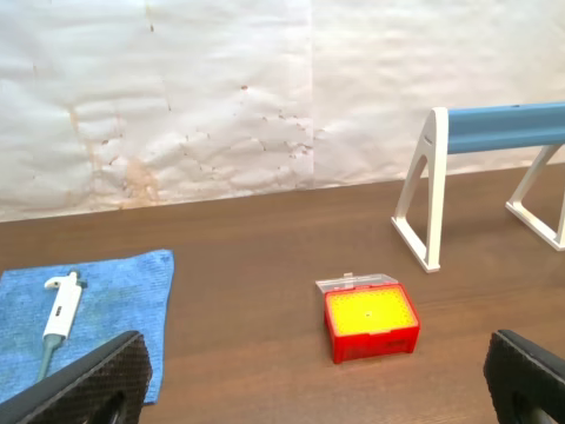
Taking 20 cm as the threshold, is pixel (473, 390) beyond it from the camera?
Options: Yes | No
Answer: Yes
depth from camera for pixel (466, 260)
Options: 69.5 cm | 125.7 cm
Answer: 69.5 cm
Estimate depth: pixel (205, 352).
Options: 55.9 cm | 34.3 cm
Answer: 55.9 cm
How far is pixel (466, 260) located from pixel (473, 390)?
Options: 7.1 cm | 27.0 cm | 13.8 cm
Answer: 27.0 cm
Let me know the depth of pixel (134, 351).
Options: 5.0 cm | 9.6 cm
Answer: 9.6 cm
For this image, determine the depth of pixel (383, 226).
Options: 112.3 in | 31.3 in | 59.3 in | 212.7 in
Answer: 31.3 in
